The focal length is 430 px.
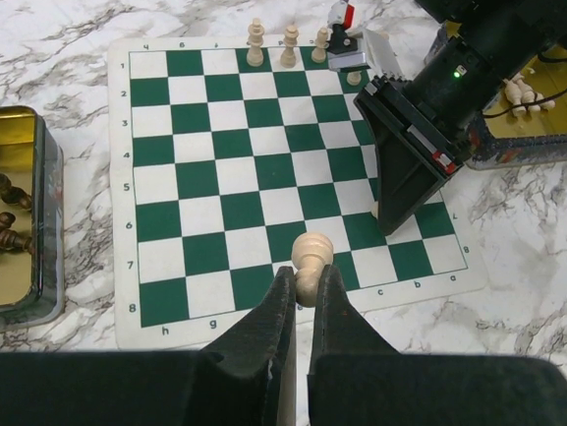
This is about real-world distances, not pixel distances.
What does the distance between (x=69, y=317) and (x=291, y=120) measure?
0.892ft

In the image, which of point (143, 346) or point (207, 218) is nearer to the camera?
point (143, 346)

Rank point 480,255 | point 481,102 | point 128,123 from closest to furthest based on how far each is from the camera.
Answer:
point 481,102, point 480,255, point 128,123

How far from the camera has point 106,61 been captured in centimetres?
47.0

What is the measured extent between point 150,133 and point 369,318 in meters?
0.274

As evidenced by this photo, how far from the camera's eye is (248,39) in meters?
0.461

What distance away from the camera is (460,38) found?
0.302m

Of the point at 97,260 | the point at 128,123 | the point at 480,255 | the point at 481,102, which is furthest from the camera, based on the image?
the point at 128,123

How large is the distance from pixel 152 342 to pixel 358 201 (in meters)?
0.222

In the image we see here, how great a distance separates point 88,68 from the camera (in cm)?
46.4

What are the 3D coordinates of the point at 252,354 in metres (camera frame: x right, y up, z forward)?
(-0.005, -0.025, 0.077)

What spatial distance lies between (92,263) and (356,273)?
225 mm

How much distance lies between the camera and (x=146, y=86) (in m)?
0.459

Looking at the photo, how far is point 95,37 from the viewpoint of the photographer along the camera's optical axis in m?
0.483

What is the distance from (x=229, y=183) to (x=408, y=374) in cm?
39.0

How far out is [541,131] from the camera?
1.578ft

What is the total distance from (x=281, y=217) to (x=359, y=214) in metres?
0.076

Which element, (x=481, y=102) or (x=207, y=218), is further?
(x=207, y=218)

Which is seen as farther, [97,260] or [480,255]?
[480,255]

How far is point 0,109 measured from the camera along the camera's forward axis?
0.370m

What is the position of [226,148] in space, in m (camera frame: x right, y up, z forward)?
(-0.055, 0.064, 0.432)

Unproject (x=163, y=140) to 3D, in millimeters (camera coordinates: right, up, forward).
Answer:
(-115, 70, 431)

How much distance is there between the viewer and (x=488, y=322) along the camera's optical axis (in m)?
0.374
